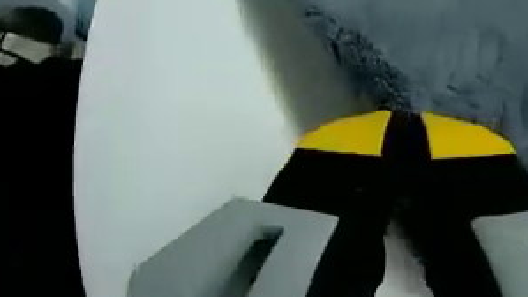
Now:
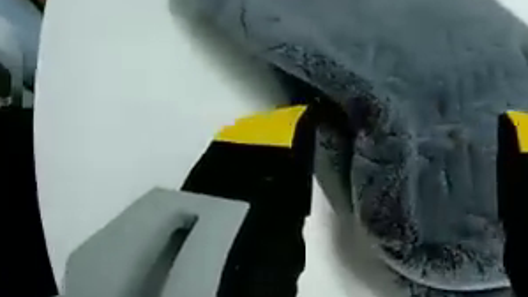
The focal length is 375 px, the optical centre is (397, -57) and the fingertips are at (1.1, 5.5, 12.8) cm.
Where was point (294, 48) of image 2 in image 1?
[375, 30]
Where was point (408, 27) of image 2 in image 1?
[508, 16]
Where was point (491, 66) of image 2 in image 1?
out of view
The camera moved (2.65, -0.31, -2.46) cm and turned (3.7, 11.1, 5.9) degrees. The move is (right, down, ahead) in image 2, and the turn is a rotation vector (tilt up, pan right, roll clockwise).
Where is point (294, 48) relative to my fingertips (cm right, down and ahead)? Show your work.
Match in image 1: (375, 30)
Lens distortion: too large to triangulate
Estimated depth ~ 19.2 cm
Right of the camera ~ -5.6 cm
Down from the camera ~ 5.7 cm
From the fingertips = (right, down, depth) - fingertips = (-5.6, 5.7, 19.2) - (1.1, 5.5, 12.8) = (-6.7, 0.2, 6.4) cm
Is that point where the fingertips would close? no
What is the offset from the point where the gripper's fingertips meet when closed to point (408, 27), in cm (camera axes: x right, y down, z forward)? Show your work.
Match in image 1: (508, 16)
Lens distortion: too large to triangulate
Estimated depth ~ 28.9 cm
Right of the camera = (x - centre x) * depth / focal length = (408 - 397) * 28.9 / 375 = 0.8 cm
Down from the camera = (y - centre y) * depth / focal length = (27 - (-57)) * 28.9 / 375 = 6.5 cm
From the fingertips = (right, down, depth) - fingertips = (0.8, 6.5, 28.9) - (1.1, 5.5, 12.8) = (-0.3, 1.0, 16.1) cm
Is that point where the fingertips would close? no
